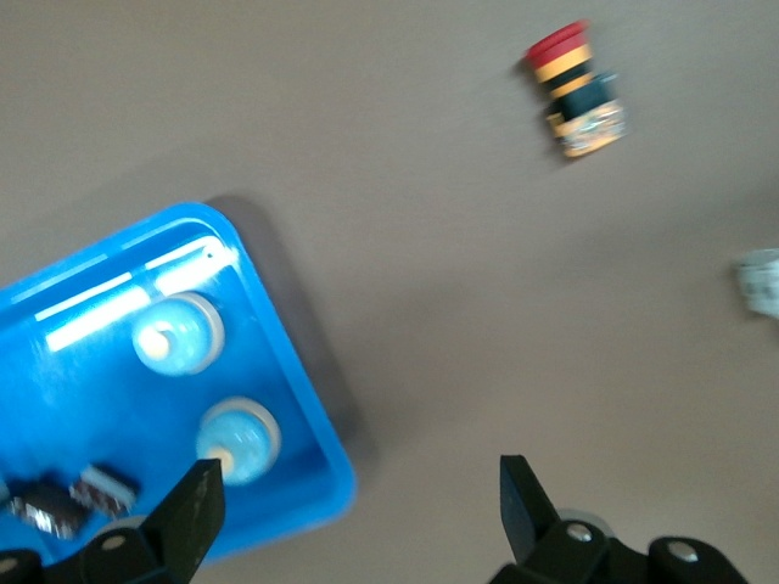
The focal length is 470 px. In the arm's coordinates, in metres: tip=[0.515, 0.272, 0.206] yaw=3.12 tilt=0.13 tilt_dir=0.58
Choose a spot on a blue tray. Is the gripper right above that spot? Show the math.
Blue tray: pixel (82, 404)
Spot straight below the gripper: (403, 321)
Error right in the picture ≈ -0.273 m
Error up in the picture ≈ -0.074 m
Picture right, in the arm's axes = (cos(yaw), sin(yaw)) = (cos(3.12), sin(3.12)) = (-1.000, 0.022)
Picture up, in the arm's axes = (-sin(yaw), cos(yaw)) = (-0.022, -1.000)
Move = error right × picture right + error up × picture up = -0.273 × (-1.000, 0.022) + (-0.074) × (-0.022, -1.000) = (0.275, 0.068) m
Target = tip + move = (0.515, 0.272) + (0.275, 0.068) = (0.790, 0.340) m
Length of the move = √(0.275² + 0.068²) = 0.283 m
Lined up (within 0.02 m)? 0.283 ≥ 0.02, so no
